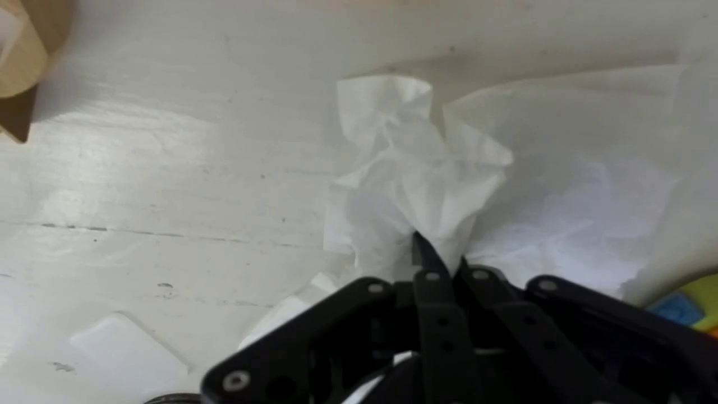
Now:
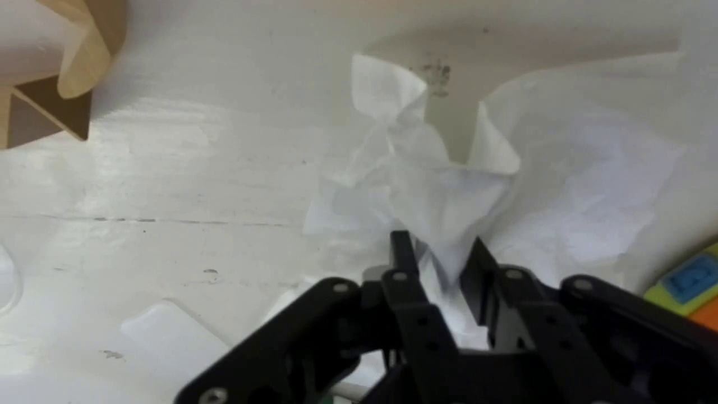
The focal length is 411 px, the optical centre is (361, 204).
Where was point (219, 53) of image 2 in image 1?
[174, 57]
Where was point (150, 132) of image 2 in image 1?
[100, 137]
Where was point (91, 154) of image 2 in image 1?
[34, 157]
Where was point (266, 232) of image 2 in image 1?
[224, 247]
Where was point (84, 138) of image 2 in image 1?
[23, 140]
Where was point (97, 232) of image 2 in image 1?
[44, 238]
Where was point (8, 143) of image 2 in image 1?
out of view
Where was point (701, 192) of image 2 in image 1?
[677, 227]
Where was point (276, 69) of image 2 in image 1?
[234, 78]
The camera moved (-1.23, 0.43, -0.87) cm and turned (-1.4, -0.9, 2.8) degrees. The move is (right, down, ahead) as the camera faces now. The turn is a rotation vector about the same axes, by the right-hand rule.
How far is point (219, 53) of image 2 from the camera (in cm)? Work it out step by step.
In image 1: (174, 57)
Lens distortion: small
Without the rotation = (174, 57) rotated by (1.4, 0.9, -2.8) degrees = (173, 56)
Shift in x = 173 − 219 = -46 px
Pixels from centre = 173 − 361 = -188 px
Depth = (focal length × move right − pixels from centre × move ahead) / shift = (411 × (-1.23) − (-188) × (-0.87)) / (-46) = (-505.53 − 163.56) / (-46) = -669.09 / (-46) = 14.5 cm
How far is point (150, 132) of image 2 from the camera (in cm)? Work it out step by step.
In image 1: (100, 137)
Lens distortion: small
Without the rotation = (100, 137) rotated by (1.4, 0.9, -2.8) degrees = (105, 140)
Shift in x = 105 − 150 = -45 px
Pixels from centre = 105 − 361 = -256 px
Depth = (focal length × move right − pixels from centre × move ahead) / shift = (411 × (-1.23) − (-256) × (-0.87)) / (-45) = (-505.53 − 222.72) / (-45) = -728.25 / (-45) = 16.2 cm
